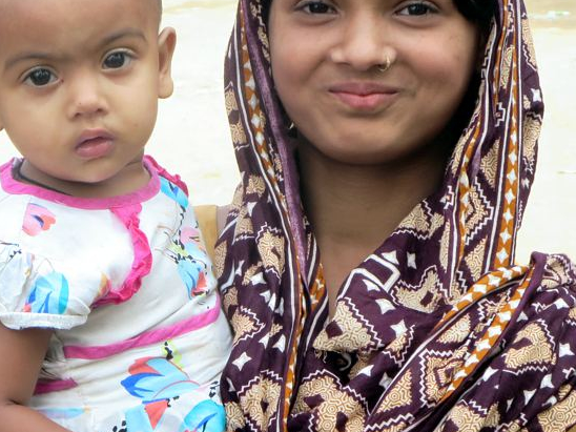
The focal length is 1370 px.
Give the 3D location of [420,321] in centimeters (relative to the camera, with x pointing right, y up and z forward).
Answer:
(17, -14, 179)

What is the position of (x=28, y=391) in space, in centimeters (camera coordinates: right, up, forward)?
(-32, -22, 171)

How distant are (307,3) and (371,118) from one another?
19 cm

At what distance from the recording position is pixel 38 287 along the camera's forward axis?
1.67 m

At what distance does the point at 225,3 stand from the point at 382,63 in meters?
12.6

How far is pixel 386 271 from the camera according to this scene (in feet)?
6.10

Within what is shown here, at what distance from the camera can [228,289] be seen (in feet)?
6.41

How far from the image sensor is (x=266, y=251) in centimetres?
193

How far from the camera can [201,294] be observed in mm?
1908

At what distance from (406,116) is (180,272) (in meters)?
0.38

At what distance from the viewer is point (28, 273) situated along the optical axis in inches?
65.6

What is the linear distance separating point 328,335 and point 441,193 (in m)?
0.26

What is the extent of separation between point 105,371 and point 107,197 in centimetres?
23

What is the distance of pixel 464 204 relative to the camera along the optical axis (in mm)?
1852

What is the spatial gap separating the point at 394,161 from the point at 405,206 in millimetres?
70

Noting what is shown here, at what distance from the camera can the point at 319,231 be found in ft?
6.71

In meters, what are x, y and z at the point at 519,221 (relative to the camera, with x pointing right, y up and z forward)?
(0.31, -0.01, 1.86)

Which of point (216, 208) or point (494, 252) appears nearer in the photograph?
point (494, 252)

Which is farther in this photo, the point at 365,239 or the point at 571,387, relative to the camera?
the point at 365,239

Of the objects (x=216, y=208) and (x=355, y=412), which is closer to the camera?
(x=355, y=412)

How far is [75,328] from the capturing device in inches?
69.5
